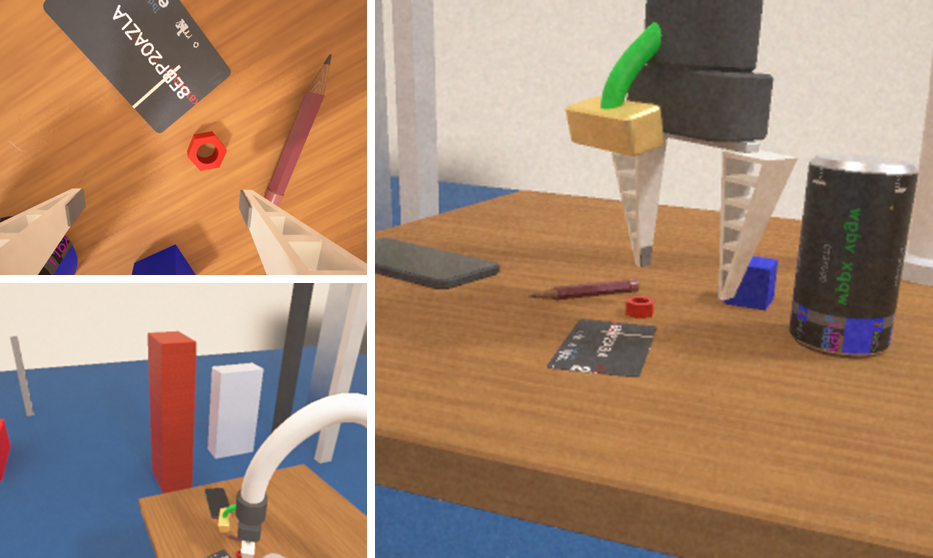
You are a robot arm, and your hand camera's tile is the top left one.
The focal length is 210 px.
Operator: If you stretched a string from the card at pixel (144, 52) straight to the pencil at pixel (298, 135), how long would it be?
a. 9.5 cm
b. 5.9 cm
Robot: a.
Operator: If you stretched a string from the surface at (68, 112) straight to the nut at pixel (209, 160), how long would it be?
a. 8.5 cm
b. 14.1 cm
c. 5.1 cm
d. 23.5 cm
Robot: a.
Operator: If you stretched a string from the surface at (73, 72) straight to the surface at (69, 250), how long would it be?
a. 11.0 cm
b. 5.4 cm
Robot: a.
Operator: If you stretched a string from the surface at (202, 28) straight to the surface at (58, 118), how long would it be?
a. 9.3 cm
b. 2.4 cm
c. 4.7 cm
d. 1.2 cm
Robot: a.
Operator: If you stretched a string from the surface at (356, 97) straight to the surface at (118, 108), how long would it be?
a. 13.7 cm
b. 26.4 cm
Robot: a.
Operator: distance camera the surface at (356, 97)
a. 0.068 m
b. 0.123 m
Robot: b.
